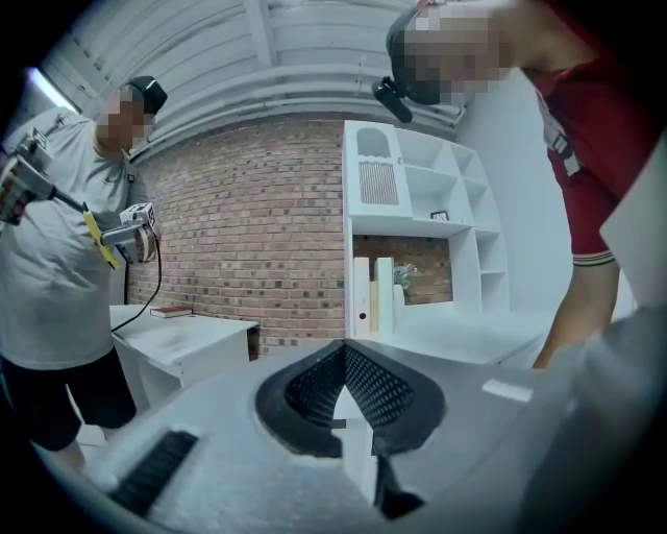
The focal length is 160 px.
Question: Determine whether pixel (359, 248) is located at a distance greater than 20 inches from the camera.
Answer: Yes

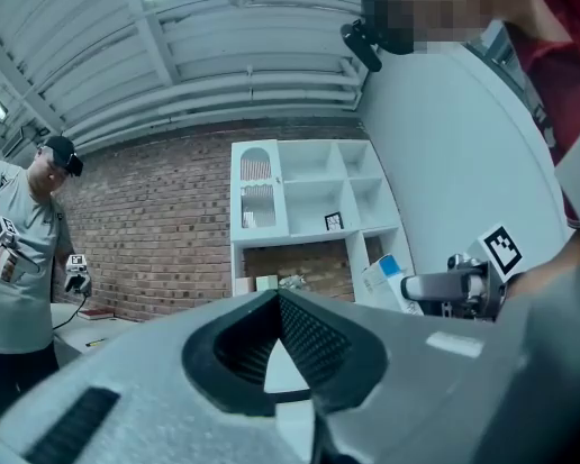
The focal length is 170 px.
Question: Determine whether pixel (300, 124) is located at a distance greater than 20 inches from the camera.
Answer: Yes

